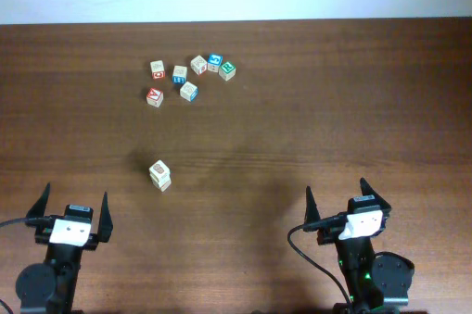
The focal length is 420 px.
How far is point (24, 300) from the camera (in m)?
0.579
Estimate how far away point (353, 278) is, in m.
0.675
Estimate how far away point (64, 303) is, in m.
0.652
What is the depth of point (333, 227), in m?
0.700
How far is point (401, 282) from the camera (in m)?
0.593
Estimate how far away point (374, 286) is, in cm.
60.6
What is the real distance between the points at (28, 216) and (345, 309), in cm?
52.4
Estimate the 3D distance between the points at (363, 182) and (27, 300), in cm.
57.7
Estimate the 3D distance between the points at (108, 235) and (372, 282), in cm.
42.4
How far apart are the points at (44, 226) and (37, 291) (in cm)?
12.3
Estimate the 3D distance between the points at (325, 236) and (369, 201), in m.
0.123
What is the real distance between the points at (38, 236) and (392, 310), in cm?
56.3
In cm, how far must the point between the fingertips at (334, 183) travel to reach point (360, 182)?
4.7
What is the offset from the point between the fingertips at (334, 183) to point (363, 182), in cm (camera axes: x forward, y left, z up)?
-1.6, -4.6, 0.5
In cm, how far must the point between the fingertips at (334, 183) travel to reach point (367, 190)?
5.7
